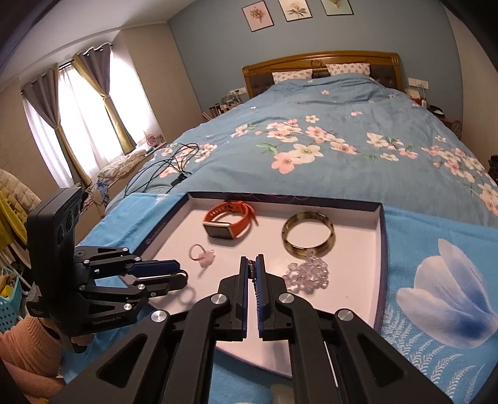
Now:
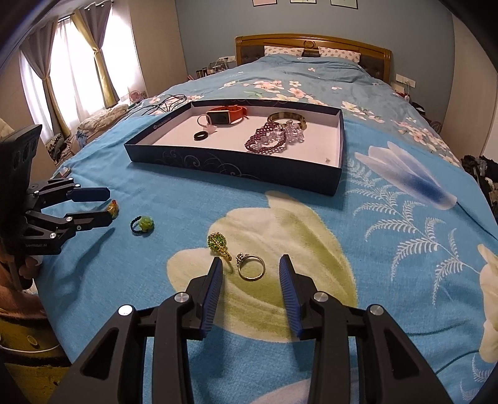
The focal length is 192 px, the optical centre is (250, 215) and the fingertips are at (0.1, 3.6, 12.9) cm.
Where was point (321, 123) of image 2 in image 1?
[354, 224]
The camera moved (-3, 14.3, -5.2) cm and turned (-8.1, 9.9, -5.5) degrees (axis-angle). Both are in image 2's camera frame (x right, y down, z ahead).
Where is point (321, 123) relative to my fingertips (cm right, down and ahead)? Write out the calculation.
Match in image 1: (354, 224)
Lens distortion: too large to triangulate
Depth ≈ 27.3 cm
Right of the camera ≈ 11.7 cm
Down from the camera ≈ -15.2 cm
From the fingertips = (right, down, depth) − fingertips = (11.7, -15.2, 27.3) − (0.1, 3.6, 12.9) = (11.6, -18.8, 14.4) cm
Between the fingers? no
